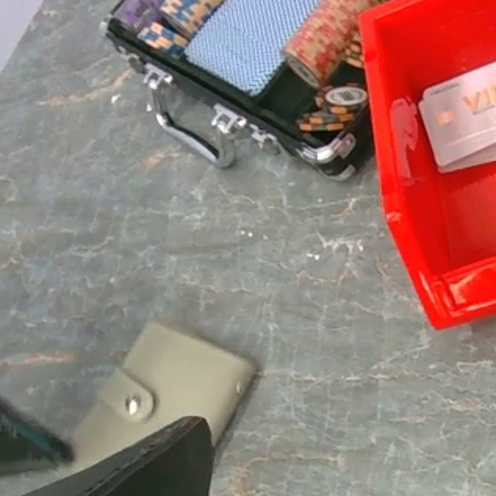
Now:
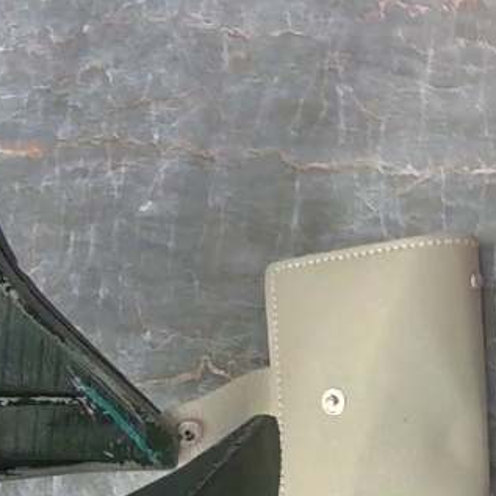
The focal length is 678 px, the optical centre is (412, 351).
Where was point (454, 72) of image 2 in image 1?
[338, 319]
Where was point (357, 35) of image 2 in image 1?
[283, 294]
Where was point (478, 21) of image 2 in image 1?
[352, 289]
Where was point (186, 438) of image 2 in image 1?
out of view
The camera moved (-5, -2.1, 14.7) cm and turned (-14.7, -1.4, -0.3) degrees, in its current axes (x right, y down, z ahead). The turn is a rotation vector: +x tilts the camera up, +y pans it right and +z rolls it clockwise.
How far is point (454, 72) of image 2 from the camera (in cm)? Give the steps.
Same point in image 1: (338, 319)
Lens distortion: small
Without the rotation = (338, 319) rotated by (14.7, 1.4, 0.3) degrees = (352, 138)
Parallax in x = 352 − 454 = -102 px
Pixels from centre = 352 − 412 = -60 px
Depth = (focal length × move right − pixels from centre × move ahead) / parallax = (678 × (-5) − (-60) × 14.7) / (-102) = (-3390 − (-882)) / (-102) = -2508 / (-102) = 24.6 cm
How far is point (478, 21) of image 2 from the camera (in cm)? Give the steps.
Same point in image 1: (352, 289)
Lens distortion: small
Without the rotation = (352, 289) rotated by (14.7, 1.4, 0.3) degrees = (367, 105)
Parallax in x = 367 − 478 = -111 px
Pixels from centre = 367 − 412 = -45 px
Depth = (focal length × move right − pixels from centre × move ahead) / parallax = (678 × (-5) − (-45) × 14.7) / (-111) = (-3390 − (-661.5)) / (-111) = -2728.5 / (-111) = 24.6 cm
